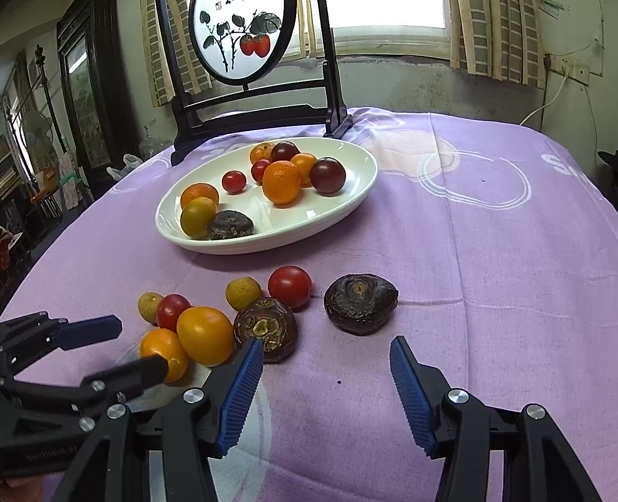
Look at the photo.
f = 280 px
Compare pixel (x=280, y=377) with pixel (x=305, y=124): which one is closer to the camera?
pixel (x=280, y=377)
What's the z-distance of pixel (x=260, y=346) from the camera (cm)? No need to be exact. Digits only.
11
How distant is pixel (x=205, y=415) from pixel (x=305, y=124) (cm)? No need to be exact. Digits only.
49
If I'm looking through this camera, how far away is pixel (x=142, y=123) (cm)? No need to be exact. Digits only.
133
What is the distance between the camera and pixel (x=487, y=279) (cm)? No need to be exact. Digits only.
18
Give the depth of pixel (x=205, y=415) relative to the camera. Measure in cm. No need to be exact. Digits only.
7
